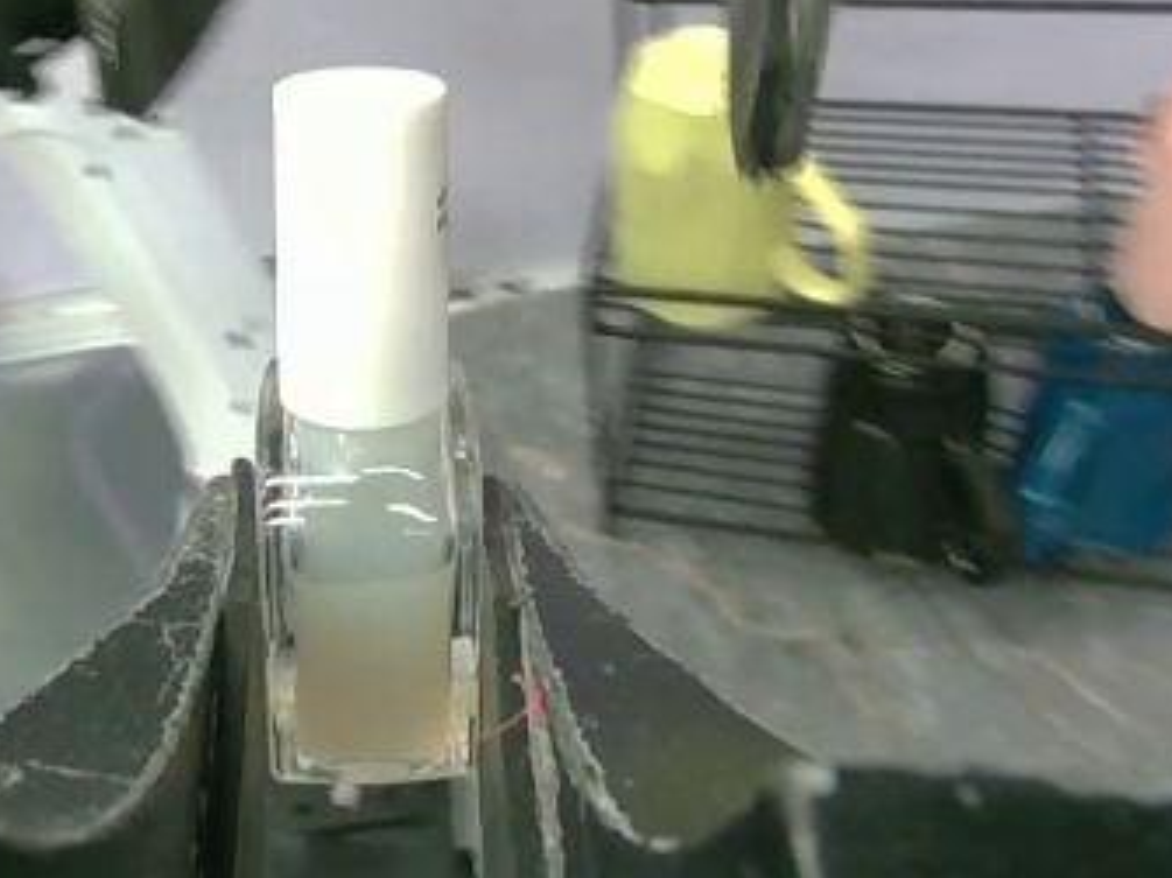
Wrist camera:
If every pixel's y were replaced by height minus y, which side would the white cap at pixel column 358, row 131 land on, left or right?
Left.
If you convert top-origin pixel y to y-up coordinates using y' = height - y, which has the smaller y', the white cap at pixel column 358, row 131 or the bottle at pixel column 365, row 452?
The bottle.
